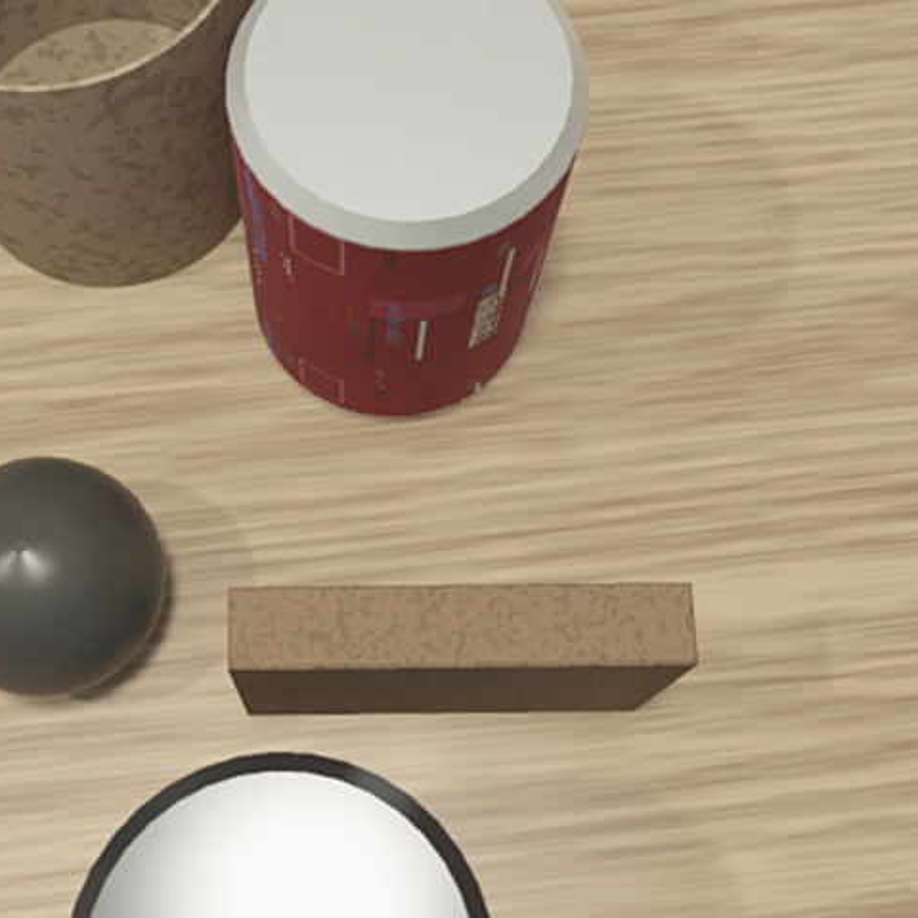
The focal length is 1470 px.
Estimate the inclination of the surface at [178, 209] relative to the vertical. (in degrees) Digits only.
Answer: 2
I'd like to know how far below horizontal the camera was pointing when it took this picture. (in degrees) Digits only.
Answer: 72
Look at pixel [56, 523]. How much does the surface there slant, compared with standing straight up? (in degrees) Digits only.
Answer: 69
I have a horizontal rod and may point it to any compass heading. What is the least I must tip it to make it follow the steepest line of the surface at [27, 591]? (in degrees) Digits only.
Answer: 22
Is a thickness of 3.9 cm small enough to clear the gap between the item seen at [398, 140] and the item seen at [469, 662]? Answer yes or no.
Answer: Yes
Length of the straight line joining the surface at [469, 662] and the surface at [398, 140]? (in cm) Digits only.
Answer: 10.6
